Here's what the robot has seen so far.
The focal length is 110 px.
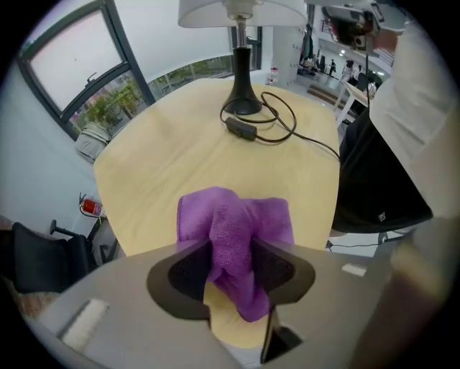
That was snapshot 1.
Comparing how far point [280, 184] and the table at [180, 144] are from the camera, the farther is the table at [180, 144].
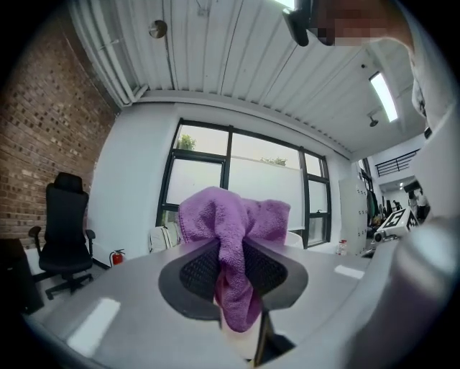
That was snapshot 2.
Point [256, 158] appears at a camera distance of 191.3 cm.
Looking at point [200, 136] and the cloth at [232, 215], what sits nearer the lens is the cloth at [232, 215].
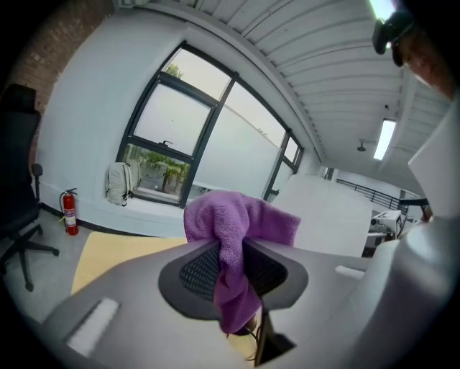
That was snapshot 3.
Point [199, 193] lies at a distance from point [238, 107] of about 149.0 cm.
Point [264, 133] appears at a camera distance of 193.9 cm.
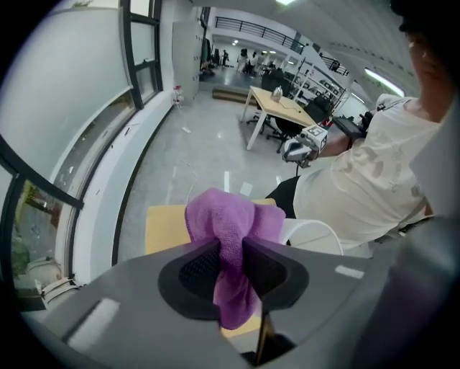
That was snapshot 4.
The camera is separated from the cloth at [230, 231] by 9.5 cm.
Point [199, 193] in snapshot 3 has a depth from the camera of 159.7 cm.
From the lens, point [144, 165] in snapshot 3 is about 113.8 cm away.
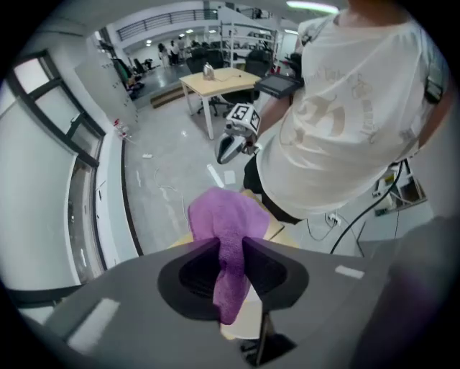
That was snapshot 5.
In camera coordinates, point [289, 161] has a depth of 28.6 cm.
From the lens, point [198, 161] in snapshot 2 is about 164.5 cm away.
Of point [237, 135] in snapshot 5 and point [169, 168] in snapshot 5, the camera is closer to point [237, 135] in snapshot 5.
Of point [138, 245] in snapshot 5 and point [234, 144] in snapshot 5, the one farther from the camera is point [138, 245] in snapshot 5.
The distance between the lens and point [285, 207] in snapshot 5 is 40.7 cm.
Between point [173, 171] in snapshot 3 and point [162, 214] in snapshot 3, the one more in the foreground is point [162, 214] in snapshot 3.
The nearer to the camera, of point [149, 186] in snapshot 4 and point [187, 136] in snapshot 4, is point [149, 186] in snapshot 4.
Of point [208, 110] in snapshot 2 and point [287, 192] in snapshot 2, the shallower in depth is point [208, 110] in snapshot 2.
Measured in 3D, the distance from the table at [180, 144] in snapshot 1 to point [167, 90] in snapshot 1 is 163.6 cm.
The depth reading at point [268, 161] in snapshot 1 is 15.2 cm.
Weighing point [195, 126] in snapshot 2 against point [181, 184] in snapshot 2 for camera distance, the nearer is point [181, 184] in snapshot 2.
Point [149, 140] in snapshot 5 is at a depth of 167.9 cm.
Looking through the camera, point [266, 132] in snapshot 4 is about 213.7 cm away.
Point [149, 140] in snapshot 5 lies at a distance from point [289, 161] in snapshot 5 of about 229.8 cm.
